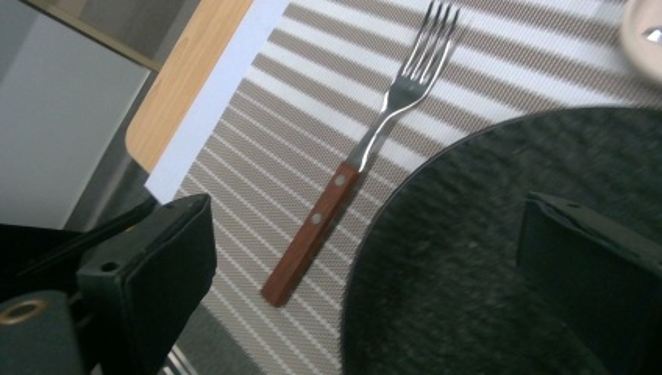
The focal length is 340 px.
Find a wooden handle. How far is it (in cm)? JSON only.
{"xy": [306, 244], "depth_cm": 20.5}
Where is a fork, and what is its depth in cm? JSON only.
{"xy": [423, 64], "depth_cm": 20.6}
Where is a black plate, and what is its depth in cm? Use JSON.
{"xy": [444, 314], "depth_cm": 16.0}
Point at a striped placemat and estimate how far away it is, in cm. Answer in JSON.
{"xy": [539, 58], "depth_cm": 17.9}
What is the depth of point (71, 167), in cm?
113.8
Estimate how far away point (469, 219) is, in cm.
16.3
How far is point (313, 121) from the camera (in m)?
0.23
